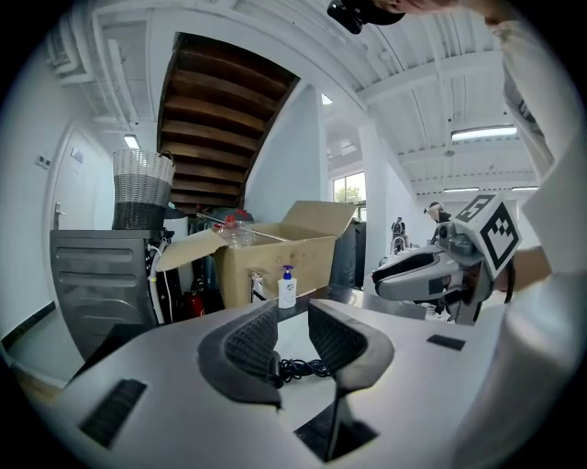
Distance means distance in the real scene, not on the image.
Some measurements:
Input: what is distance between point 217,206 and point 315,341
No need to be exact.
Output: Approx. 2555 millimeters
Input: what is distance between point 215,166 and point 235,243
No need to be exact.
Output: Approx. 1642 millimeters
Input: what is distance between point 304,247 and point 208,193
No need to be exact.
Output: Approx. 2157 millimeters
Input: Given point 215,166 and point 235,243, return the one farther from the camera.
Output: Point 215,166
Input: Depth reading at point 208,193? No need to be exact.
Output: Approx. 2021 millimeters
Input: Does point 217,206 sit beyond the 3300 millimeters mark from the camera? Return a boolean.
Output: False
